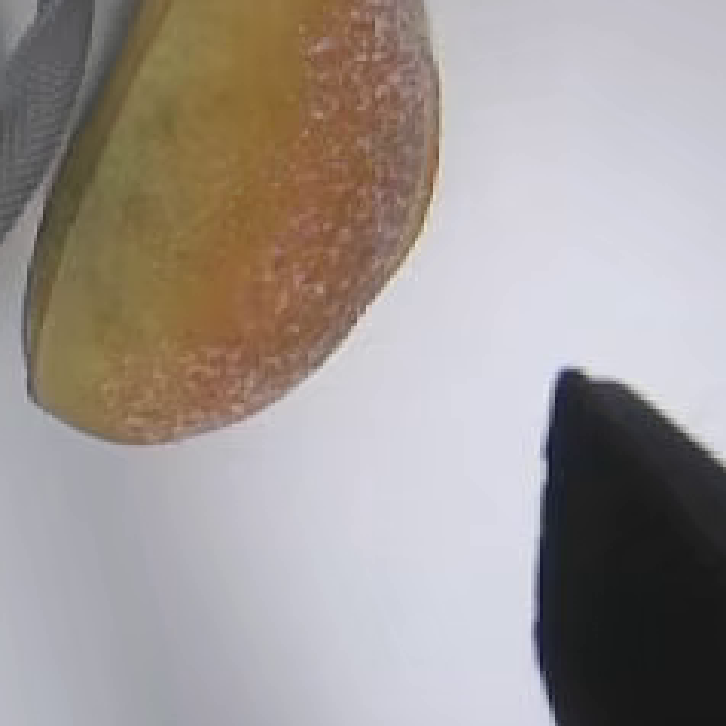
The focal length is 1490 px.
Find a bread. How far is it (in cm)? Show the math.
Location: (242, 193)
Edges: (100, 96), (414, 238)
Span in pixels = sqrt((414 - 100)^2 + (238 - 96)^2) = 345 px
Actual span: about 6.2 cm
Depth = focal length * actual span / span in pixels = 1490 * 6.2 / 345 = 26.8 cm
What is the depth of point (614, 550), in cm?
10.3
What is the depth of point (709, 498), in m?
0.10
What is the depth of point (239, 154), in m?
0.25
